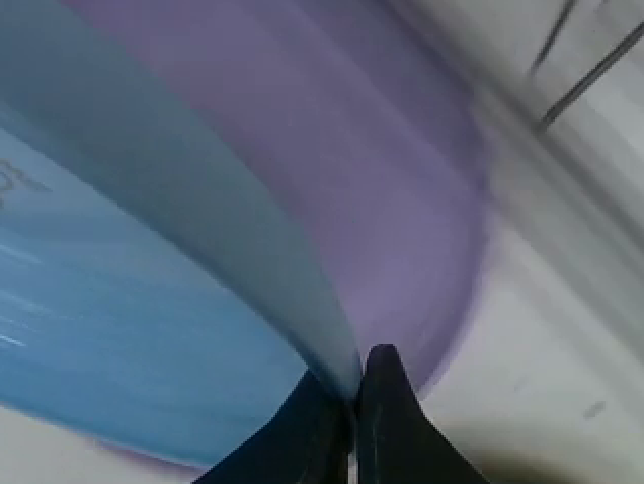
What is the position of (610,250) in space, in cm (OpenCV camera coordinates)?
(9.7, 0.3, 26.1)

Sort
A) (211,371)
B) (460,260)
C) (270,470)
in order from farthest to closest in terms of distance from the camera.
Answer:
(460,260) > (211,371) > (270,470)

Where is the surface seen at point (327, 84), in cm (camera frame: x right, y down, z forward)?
(0.2, -5.4, 27.8)

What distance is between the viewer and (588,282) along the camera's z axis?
0.264 meters

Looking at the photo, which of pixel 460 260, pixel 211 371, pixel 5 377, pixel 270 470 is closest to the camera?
pixel 270 470

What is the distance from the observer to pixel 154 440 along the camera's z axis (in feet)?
0.602

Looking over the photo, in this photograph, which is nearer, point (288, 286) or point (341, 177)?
point (288, 286)

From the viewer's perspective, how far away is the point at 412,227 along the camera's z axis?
273mm

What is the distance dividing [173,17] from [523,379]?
17.9 cm

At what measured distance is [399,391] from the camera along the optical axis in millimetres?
115

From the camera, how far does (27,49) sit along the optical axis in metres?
0.082

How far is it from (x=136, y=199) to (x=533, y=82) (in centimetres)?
20.7

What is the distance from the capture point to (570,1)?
25.8 centimetres

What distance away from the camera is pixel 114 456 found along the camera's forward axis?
0.321 metres

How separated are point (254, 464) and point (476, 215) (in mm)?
189

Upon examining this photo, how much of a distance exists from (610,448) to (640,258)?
0.219 ft

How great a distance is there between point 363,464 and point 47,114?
0.050 metres

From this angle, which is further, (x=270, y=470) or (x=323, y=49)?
(x=323, y=49)

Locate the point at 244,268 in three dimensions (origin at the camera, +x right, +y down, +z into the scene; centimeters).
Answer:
(-0.9, 0.3, 9.5)

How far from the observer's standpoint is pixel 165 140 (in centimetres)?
9.3

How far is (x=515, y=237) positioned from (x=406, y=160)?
0.149ft

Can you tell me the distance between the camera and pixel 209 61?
291mm

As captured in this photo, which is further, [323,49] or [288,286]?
[323,49]
